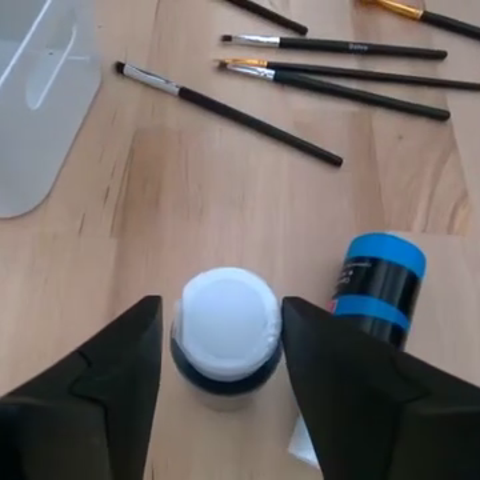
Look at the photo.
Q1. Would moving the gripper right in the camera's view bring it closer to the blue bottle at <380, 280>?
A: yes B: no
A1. A

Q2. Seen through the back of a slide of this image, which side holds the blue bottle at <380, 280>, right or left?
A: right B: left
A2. B

